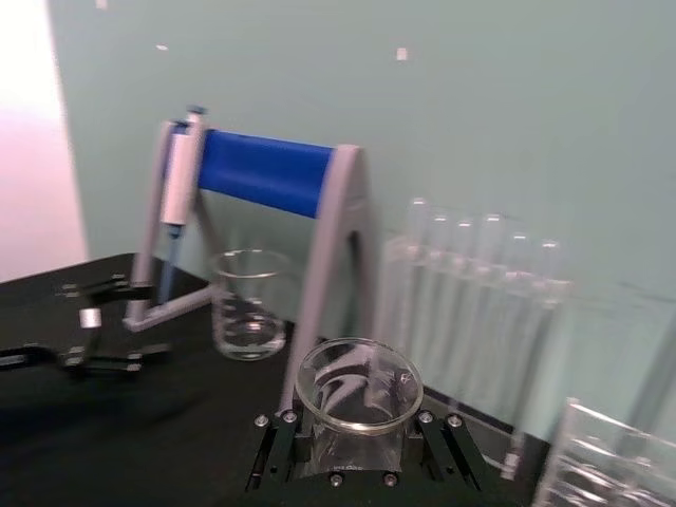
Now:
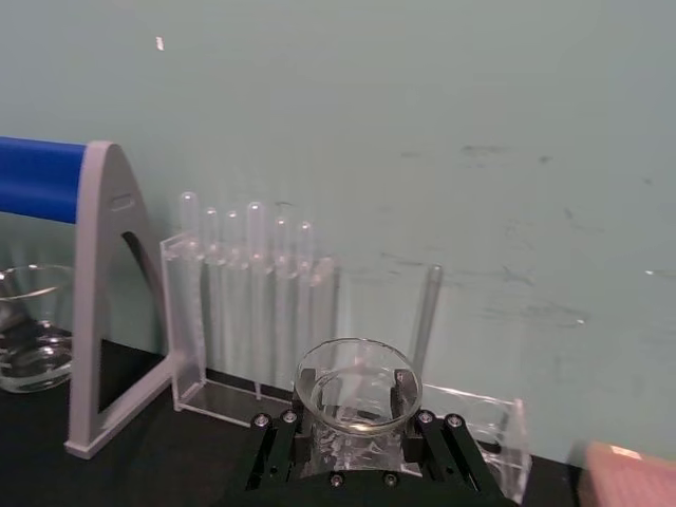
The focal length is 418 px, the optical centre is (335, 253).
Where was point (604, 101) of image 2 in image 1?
out of view
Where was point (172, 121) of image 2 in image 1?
[401, 128]
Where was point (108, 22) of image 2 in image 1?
[355, 35]
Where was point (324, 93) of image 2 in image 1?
[583, 104]
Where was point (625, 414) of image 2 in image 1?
out of view
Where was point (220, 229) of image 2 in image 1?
[447, 237]
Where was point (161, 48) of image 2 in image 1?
[402, 59]
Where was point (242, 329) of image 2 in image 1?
[437, 338]
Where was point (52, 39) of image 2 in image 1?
[300, 52]
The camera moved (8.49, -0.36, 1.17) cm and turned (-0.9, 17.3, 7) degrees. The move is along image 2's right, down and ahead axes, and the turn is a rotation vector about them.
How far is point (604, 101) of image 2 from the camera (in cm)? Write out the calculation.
Same point in image 1: out of view, so can't triangulate
Depth by eye ≈ 29.6 cm
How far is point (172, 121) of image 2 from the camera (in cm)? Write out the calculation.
Same point in image 1: (401, 128)
Lens distortion: small
Corrected for the turn = (401, 128) rotated by (0.9, -17.3, -7) degrees = (258, 121)
Shift in x = 258 - 172 = 86 px
Pixels from centre = 258 - 335 = -77 px
Depth = (focal length × move right - pixels from centre × move ahead) / shift = (418 × 8.49 - (-77) × 1.17) / 86 = (3548.82 - (-90.09)) / 86 = 3638.91 / 86 = 42.3 cm
